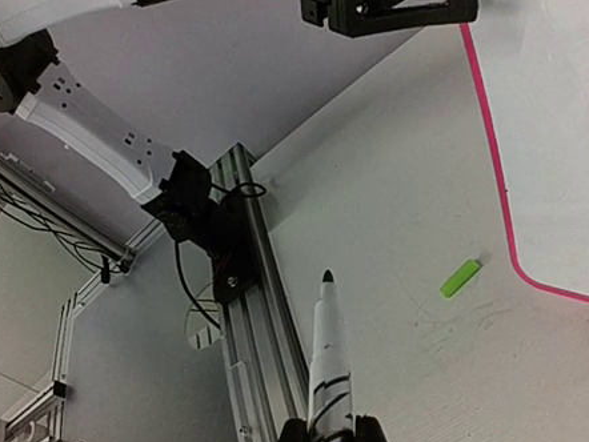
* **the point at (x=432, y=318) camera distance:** 39.4cm.
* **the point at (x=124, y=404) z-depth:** 61.9cm.
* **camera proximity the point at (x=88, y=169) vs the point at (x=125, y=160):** The point at (x=125, y=160).
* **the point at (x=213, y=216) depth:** 60.5cm.
